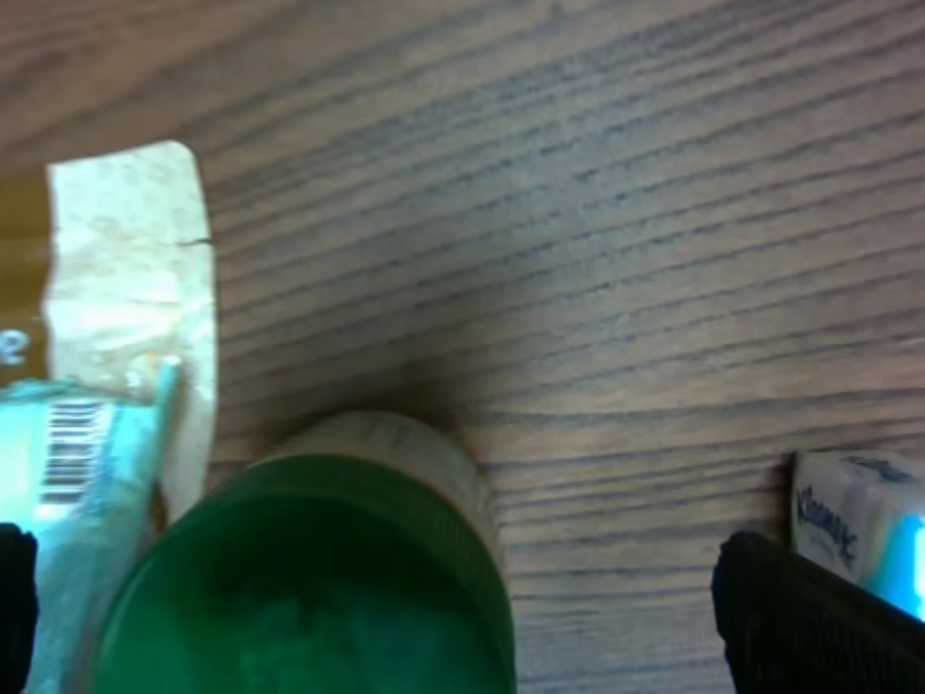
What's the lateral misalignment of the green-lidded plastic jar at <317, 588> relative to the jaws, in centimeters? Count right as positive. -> -1.1
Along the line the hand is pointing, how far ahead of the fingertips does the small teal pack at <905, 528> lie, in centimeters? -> 2.5
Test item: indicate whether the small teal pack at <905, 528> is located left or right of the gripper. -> right
